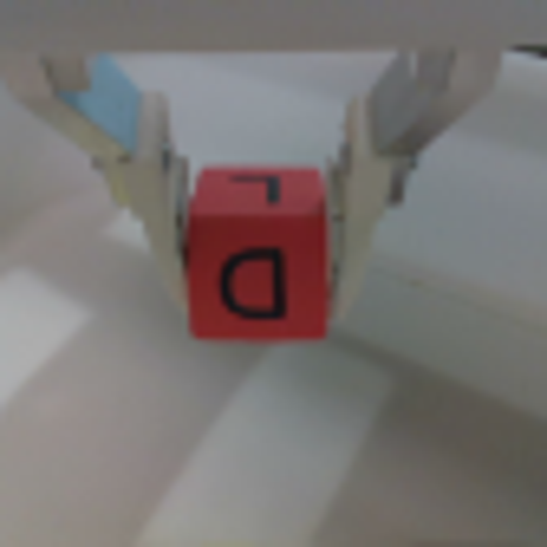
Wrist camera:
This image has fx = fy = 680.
point (166, 296) distance from lens:
26.6 centimetres
